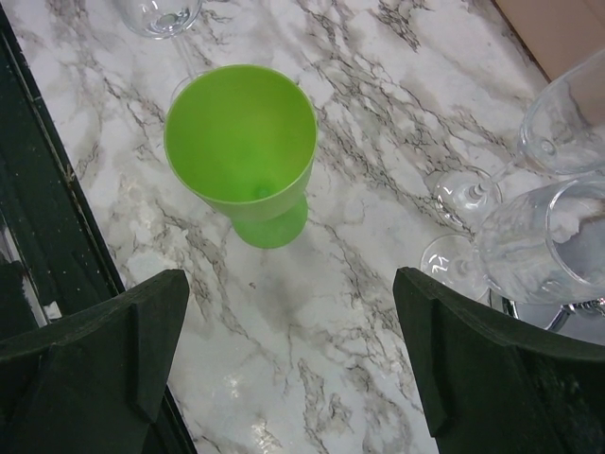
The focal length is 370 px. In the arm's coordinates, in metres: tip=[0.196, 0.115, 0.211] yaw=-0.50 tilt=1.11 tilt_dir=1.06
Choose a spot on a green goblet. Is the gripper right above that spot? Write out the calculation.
Green goblet: pixel (240, 141)
Where the gripper would land: (295, 301)
Gap right in the picture ≈ -0.038 m
Gap up in the picture ≈ 0.107 m
Picture right, in the arm's axes = (cos(yaw), sin(yaw)) = (cos(-0.50), sin(-0.50)) = (0.878, -0.479)
Picture up, in the arm's axes = (-sin(yaw), cos(yaw)) = (0.479, 0.878)
Move = gap right × picture right + gap up × picture up = -0.038 × (0.878, -0.479) + 0.107 × (0.479, 0.878) = (0.018, 0.112) m
Goal = tip + move = (0.196, 0.115) + (0.018, 0.112) = (0.214, 0.227) m
Length of the move = √(0.018² + 0.112²) = 0.113 m
Lined up (within 0.02 m)? 0.113 ≥ 0.02, so no
